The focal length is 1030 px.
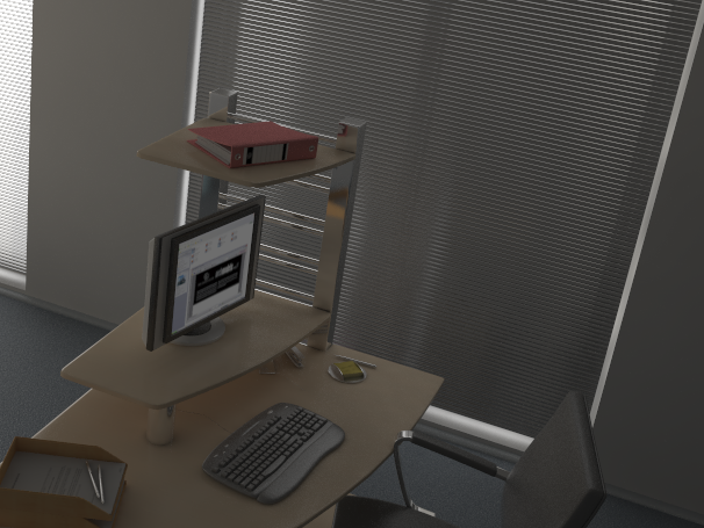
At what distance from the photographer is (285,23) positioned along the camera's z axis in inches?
167

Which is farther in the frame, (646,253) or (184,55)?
(184,55)

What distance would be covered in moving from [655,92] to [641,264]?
660 millimetres

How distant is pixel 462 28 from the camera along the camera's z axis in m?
4.02

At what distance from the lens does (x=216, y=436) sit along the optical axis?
3.08 meters

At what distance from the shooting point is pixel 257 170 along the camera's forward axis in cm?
307

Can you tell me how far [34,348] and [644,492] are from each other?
2766 mm

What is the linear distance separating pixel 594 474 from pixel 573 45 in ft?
6.10

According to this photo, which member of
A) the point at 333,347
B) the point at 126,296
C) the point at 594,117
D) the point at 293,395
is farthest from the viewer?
the point at 126,296

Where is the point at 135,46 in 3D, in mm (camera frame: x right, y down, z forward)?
(-953, -955, 4448)

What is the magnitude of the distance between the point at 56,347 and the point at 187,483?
2.15 meters

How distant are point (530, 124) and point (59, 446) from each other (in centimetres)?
224

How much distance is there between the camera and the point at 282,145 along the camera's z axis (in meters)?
3.13

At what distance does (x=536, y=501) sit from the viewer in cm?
284

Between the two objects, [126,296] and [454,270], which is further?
[126,296]

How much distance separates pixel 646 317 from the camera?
412 cm

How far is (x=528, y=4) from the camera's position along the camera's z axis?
391 cm

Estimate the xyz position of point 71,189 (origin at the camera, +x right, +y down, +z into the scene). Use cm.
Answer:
(-134, -35, 483)

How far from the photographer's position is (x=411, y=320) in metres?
4.54

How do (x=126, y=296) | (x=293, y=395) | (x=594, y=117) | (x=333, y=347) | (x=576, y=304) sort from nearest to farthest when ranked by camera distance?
(x=293, y=395) < (x=333, y=347) < (x=594, y=117) < (x=576, y=304) < (x=126, y=296)

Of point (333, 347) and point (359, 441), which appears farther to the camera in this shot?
point (333, 347)

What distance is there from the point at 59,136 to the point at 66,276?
0.72m

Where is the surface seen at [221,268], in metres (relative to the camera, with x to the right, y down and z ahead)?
(-0.41, 0.01, 3.23)
